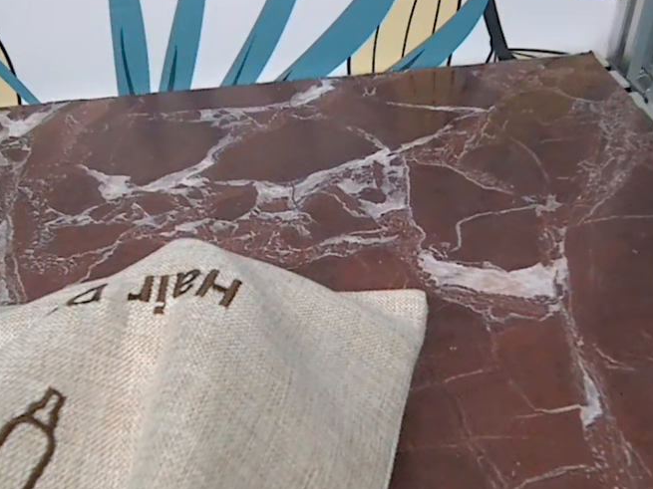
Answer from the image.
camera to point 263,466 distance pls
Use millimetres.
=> 152 millimetres
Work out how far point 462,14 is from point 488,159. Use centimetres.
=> 14.7 centimetres
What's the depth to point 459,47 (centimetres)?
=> 48.1 centimetres
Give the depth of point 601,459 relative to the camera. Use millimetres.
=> 228 millimetres
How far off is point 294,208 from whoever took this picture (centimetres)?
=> 33.9 centimetres
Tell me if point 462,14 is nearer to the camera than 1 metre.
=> Yes
